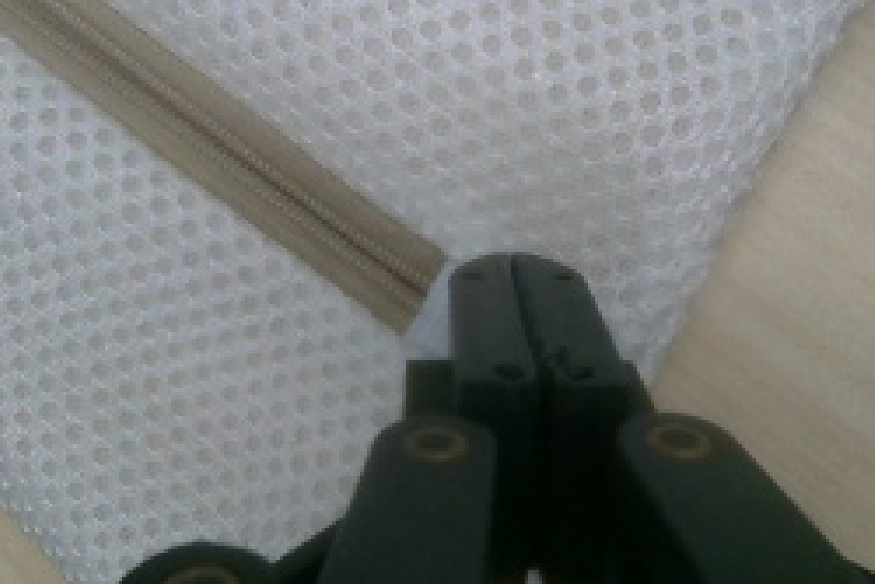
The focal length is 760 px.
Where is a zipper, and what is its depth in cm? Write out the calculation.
Position in the image: (169, 103)
Edge pixels: (91, 95), (141, 28)
Apparent size = √((141 − 91)² + (95 − 28)²) = 84 px
Physical size ≈ 1.3 cm
Distance = focal length × physical size ÷ apparent size = 760 × 1.3 ÷ 84 = 11.8 cm
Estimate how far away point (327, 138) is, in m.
0.110
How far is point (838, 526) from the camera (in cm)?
10.1
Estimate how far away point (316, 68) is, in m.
0.107
